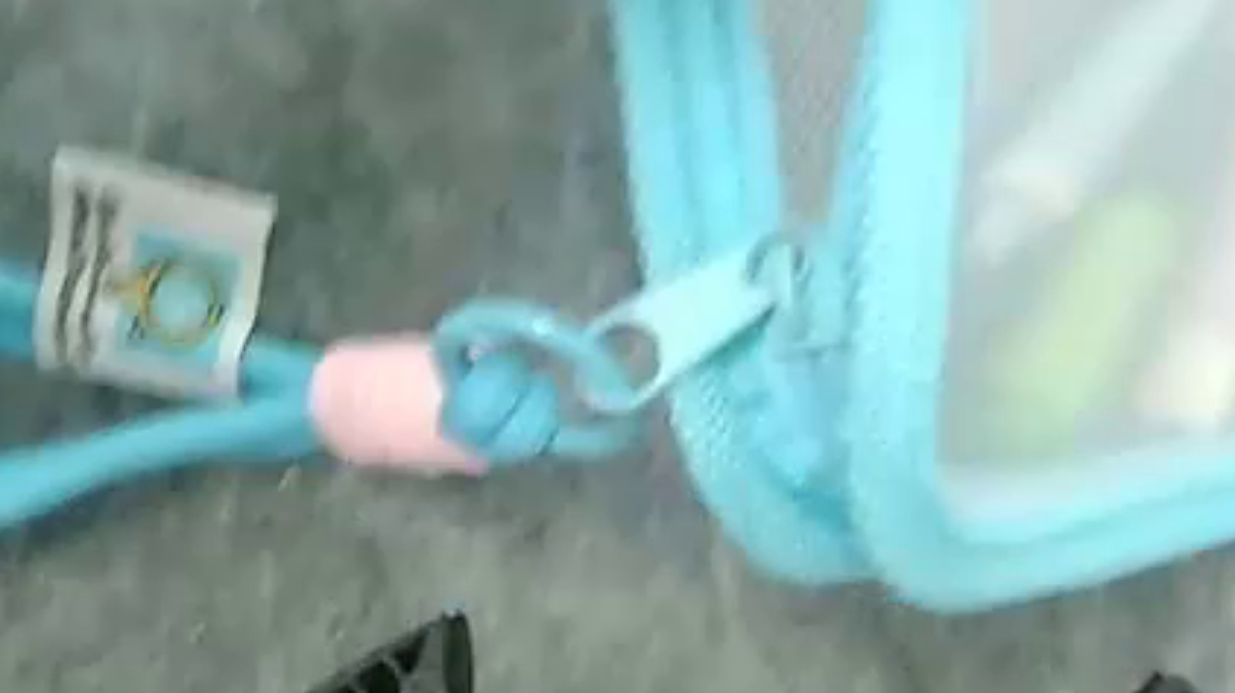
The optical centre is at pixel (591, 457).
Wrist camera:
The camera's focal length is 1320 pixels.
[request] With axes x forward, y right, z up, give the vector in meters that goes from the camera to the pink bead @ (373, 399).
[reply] (0.189, -0.031, 0.008)
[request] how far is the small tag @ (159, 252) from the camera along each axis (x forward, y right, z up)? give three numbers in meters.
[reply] (0.194, -0.063, 0.030)
